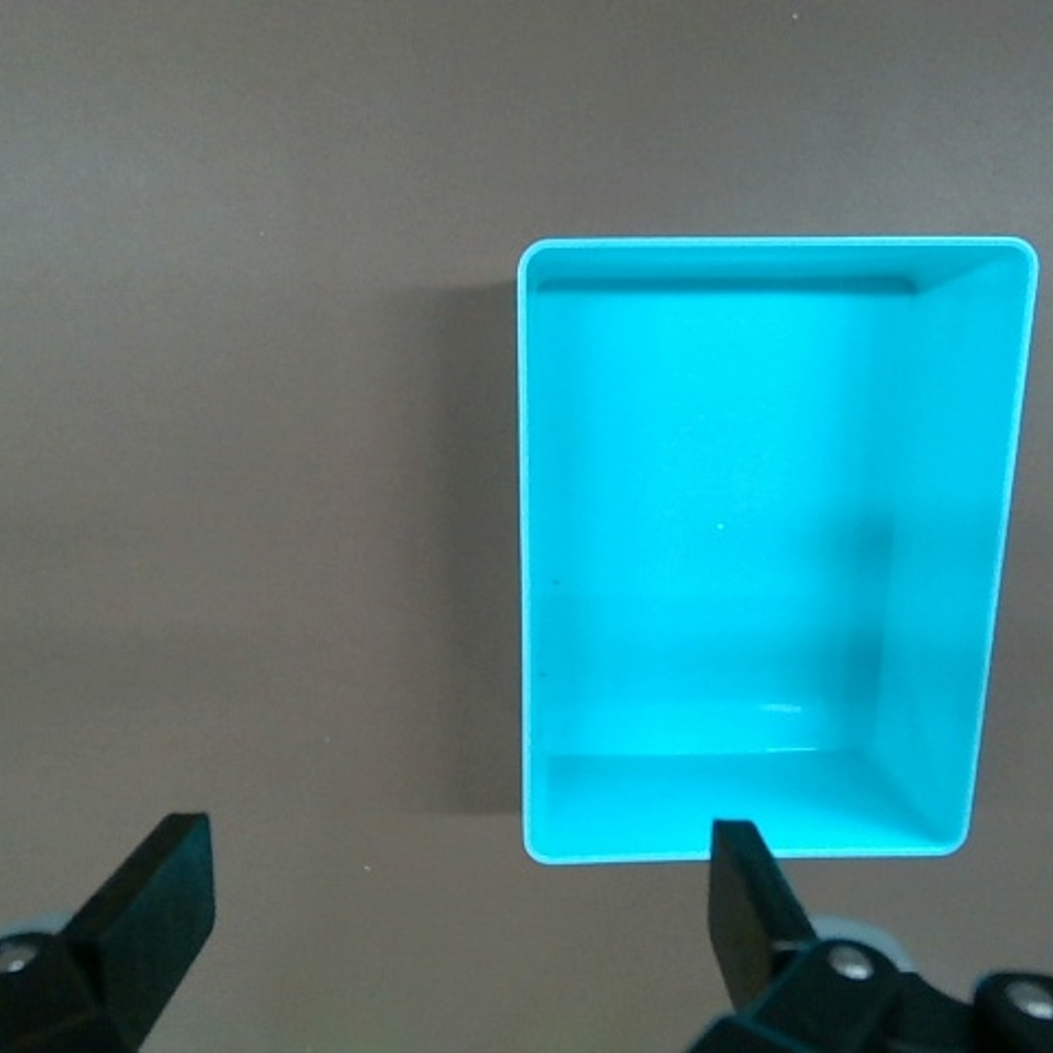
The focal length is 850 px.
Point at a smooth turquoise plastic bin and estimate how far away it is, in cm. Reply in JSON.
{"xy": [564, 551], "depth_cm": 51.3}
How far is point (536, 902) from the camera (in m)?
0.564
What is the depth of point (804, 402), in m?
0.495
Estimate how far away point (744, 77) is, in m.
0.457
